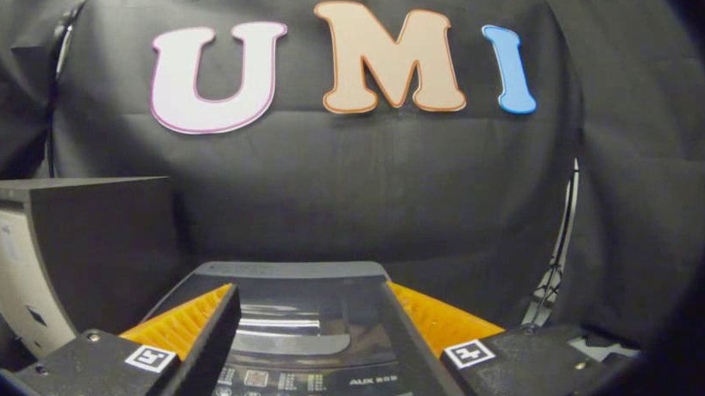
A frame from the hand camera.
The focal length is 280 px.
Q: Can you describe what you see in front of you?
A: A dark top-loading appliance that looks like a washing machine sits between my two gripper fingers, which have orange ribbed parts and black-and-white square markers. Behind it hangs a wrinkled black cloth with large cut-out letters along the top. A dark box-shaped object with a pale front stands on the left.
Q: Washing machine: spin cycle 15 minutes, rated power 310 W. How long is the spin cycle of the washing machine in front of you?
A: 15 minutes
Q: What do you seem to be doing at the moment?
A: I seem to be approaching the top of a washing machine with my gripper open.
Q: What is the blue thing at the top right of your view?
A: A cut-out letter I
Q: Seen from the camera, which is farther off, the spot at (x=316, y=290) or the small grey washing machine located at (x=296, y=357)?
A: the spot at (x=316, y=290)
